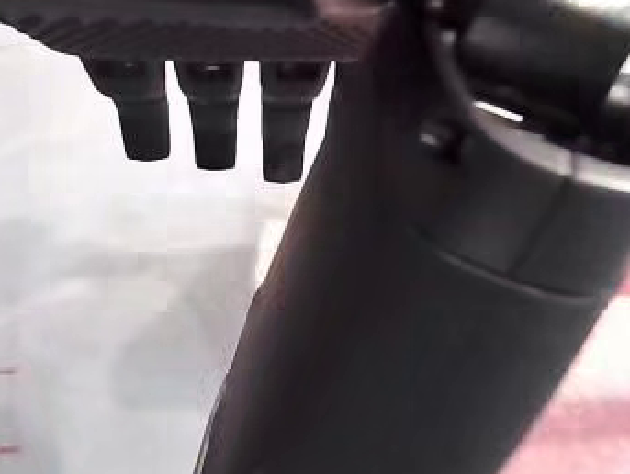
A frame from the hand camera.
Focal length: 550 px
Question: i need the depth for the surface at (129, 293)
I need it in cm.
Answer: around 43.5 centimetres

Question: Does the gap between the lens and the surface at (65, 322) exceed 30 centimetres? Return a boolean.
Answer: true

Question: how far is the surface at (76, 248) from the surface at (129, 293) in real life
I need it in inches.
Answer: around 2.3 inches

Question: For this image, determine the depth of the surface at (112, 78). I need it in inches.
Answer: around 5.0 inches

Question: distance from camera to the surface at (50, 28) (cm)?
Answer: around 7.0 centimetres

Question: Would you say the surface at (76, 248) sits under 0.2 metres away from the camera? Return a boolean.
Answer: false

